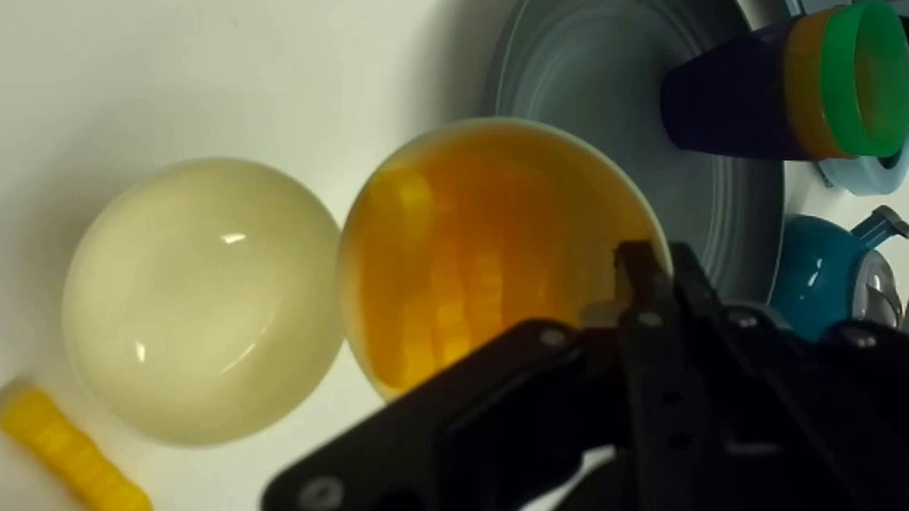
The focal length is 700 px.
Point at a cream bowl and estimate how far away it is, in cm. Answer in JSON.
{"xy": [592, 226], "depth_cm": 17.0}
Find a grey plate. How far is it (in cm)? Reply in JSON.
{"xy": [567, 62], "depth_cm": 35.6}
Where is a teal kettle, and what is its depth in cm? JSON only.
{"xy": [815, 274], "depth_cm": 44.2}
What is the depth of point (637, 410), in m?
0.095
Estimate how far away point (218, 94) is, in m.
0.241
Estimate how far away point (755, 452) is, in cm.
9.8
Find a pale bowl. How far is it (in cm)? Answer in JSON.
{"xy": [202, 301], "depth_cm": 22.0}
